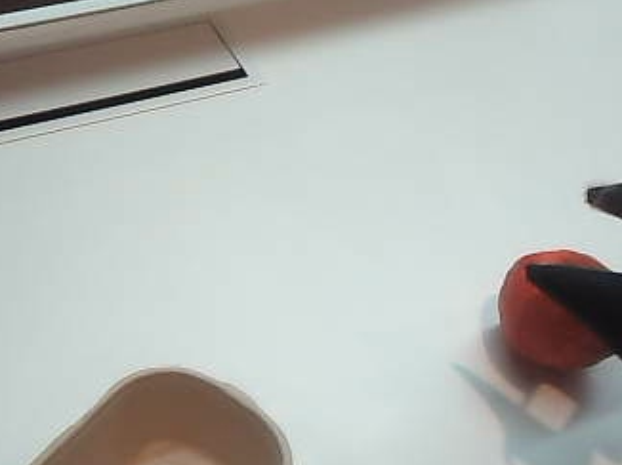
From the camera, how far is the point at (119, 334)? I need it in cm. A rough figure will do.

55 centimeters

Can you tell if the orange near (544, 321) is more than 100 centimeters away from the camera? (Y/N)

N

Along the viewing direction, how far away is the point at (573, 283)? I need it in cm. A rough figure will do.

44 centimeters

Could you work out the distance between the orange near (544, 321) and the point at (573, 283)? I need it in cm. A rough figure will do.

8 centimeters

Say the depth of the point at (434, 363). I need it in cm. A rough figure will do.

56 centimeters

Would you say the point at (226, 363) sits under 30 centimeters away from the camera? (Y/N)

N

